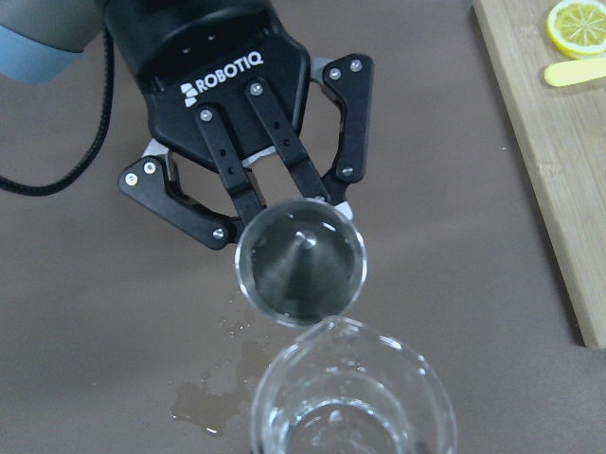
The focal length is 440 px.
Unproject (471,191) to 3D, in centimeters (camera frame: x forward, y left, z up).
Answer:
(38.0, -14.5, 3.0)

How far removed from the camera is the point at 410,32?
424 millimetres

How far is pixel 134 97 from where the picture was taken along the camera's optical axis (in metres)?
0.429

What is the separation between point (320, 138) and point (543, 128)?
0.192 metres

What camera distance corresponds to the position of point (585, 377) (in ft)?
1.104

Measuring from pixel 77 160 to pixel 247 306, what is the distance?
0.218m

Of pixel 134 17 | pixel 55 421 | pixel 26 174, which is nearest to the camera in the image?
pixel 134 17

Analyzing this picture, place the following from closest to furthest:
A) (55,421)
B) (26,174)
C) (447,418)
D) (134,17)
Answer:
(134,17), (447,418), (55,421), (26,174)

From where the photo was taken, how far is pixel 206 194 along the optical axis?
39.7 cm

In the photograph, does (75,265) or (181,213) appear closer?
(181,213)

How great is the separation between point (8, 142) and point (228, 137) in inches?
13.55

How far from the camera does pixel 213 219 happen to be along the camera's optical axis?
206 mm

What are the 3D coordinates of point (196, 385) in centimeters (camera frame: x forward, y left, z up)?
(35.6, 8.8, -13.0)

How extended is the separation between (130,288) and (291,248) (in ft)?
0.844

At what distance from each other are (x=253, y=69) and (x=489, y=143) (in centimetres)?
26.8

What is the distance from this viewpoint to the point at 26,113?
433mm

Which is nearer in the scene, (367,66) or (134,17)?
(134,17)

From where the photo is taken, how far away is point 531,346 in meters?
0.345

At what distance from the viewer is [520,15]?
1.314 feet

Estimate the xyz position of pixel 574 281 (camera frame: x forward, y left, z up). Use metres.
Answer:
(0.342, -0.211, -0.044)

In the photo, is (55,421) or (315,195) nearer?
(315,195)

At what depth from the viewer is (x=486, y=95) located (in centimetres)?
40.2

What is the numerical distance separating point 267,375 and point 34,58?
263mm
